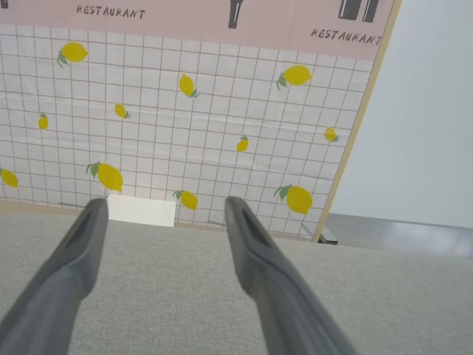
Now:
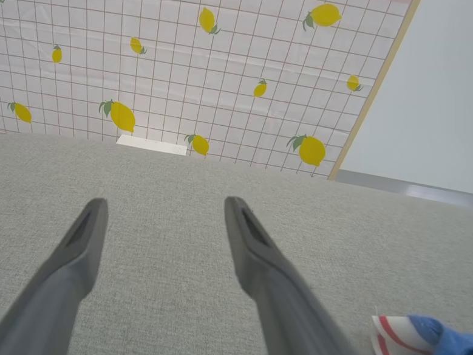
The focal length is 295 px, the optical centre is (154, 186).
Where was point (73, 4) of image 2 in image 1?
[58, 76]
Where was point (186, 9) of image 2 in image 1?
[166, 76]
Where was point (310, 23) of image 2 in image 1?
[283, 83]
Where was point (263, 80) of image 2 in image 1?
[244, 136]
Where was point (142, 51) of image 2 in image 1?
[127, 115]
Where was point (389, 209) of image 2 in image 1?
[387, 276]
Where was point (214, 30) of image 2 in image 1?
[194, 94]
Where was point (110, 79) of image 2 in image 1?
[96, 143]
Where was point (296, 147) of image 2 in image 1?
[283, 197]
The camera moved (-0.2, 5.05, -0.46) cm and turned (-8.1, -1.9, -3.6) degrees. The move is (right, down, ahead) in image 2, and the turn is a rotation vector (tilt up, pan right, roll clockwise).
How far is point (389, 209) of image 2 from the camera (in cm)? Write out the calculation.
In image 1: (387, 276)
Lens distortion: too large to triangulate
Estimated depth ~ 36.6 cm
